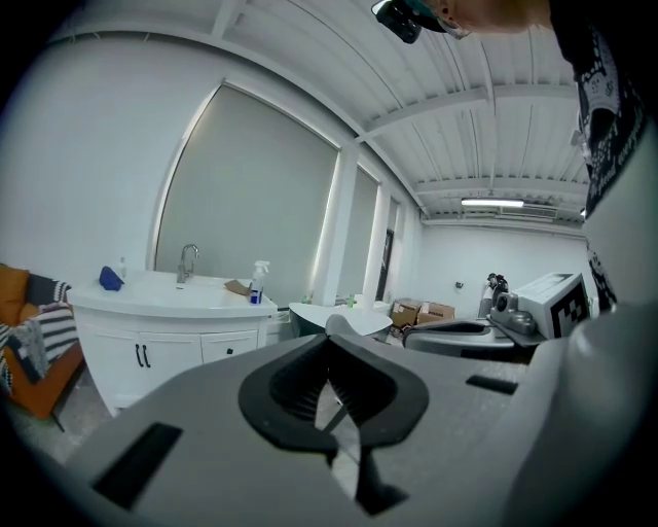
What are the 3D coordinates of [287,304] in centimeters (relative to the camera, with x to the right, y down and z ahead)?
(-42.9, 48.2, 163.4)

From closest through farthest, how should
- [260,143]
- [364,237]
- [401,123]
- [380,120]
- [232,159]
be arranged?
[232,159] → [260,143] → [401,123] → [380,120] → [364,237]

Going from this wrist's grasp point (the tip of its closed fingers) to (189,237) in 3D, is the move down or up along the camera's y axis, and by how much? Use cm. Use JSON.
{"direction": "up", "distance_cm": 22.9}

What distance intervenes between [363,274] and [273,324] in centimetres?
164.4

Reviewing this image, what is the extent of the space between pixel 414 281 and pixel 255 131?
4454 mm

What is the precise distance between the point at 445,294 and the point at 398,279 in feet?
5.455

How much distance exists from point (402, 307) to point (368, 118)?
3118 millimetres

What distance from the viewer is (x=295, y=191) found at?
155.8 centimetres

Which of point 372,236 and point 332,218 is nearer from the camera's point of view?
point 332,218

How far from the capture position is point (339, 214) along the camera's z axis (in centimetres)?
179.2

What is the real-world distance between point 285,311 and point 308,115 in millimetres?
2220

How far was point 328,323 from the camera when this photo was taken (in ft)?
2.455

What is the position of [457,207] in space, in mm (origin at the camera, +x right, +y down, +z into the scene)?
(3436, -1393, 3269)

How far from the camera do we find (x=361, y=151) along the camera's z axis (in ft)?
6.415

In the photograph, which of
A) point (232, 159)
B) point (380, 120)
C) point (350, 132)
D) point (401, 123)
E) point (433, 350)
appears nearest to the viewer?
point (433, 350)

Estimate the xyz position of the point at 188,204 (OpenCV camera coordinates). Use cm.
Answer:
(-105.5, -42.8, 91.7)

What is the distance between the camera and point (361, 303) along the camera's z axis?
2.346 meters

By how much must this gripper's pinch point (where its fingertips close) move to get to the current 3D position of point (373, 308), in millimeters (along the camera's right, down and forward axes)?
(767, 740, 2326)

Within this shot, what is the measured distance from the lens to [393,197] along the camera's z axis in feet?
9.894

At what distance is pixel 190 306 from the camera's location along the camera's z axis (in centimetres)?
51.7

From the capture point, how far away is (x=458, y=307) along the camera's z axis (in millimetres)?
3136

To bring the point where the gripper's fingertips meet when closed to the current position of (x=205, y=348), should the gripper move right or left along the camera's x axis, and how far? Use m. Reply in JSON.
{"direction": "left", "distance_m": 0.592}

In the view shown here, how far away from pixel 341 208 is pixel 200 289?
160.6 cm

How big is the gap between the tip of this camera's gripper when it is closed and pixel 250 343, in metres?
0.847

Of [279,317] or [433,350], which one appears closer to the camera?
[433,350]

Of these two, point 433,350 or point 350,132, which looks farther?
point 350,132

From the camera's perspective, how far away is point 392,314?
2814mm
